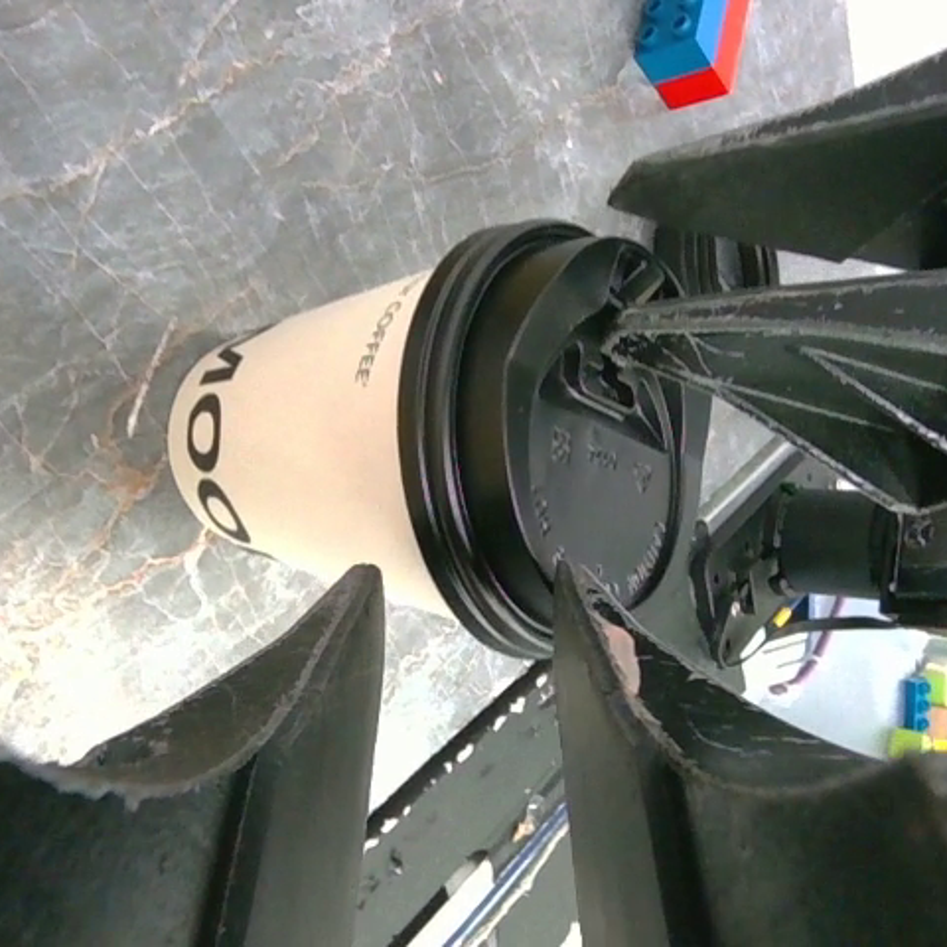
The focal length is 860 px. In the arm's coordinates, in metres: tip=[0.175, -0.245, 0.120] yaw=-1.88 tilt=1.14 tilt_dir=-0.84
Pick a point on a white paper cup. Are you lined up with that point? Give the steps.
White paper cup: pixel (407, 435)
Going straight down, the gripper lands at: (464, 582)
Offset right in the image ≈ -0.009 m
Offset up in the image ≈ 0.025 m
Image right, in the arm's axes = (cos(yaw), sin(yaw)) = (cos(-1.88), sin(-1.88)) = (-0.304, -0.953)
Image up, in the arm's axes = (-sin(yaw), cos(yaw)) = (0.953, -0.304)
Move = offset right * image right + offset up * image up = -0.009 * (-0.304, -0.953) + 0.025 * (0.953, -0.304) = (0.027, 0.001) m
Target = tip + move = (0.175, -0.245) + (0.027, 0.001) = (0.202, -0.244) m
Distance to move = sqrt(0.027^2 + 0.001^2) = 0.027 m
Lined up (within 0.02 m)? 0.027 >= 0.02, so no
